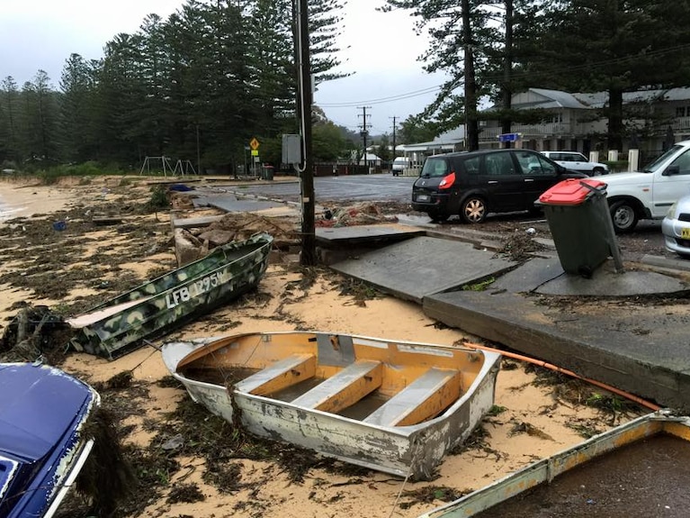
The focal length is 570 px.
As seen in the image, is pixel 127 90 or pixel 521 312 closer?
pixel 521 312

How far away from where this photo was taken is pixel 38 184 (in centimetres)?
6279

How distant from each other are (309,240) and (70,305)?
4093 mm

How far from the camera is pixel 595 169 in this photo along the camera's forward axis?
24720 millimetres

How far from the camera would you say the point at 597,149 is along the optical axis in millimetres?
46868

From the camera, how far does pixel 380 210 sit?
53.0ft

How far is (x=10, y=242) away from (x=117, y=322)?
13684 millimetres

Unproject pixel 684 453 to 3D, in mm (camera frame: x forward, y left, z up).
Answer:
(3634, -2203, -1263)

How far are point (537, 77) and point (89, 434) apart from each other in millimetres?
36080

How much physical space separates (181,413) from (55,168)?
72.8 m

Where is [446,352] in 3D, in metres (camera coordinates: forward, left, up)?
(4.66, -0.84, -0.77)

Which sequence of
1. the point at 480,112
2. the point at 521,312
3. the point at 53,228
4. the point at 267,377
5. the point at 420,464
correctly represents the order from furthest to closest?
1. the point at 480,112
2. the point at 53,228
3. the point at 521,312
4. the point at 267,377
5. the point at 420,464

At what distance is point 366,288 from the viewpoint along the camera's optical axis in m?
8.81

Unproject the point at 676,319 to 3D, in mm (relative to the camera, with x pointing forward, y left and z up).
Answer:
(5176, -3070, -558)

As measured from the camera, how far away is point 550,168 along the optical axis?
12.9 m

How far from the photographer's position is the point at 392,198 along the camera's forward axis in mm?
22273

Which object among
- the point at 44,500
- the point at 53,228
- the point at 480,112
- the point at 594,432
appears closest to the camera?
the point at 44,500

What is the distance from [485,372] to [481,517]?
123 centimetres

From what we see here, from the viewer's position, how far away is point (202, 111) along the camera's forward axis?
54.1m

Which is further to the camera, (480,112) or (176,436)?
(480,112)

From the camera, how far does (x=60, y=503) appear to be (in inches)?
104

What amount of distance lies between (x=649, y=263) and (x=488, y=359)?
3.70 metres

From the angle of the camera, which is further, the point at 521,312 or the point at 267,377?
the point at 521,312
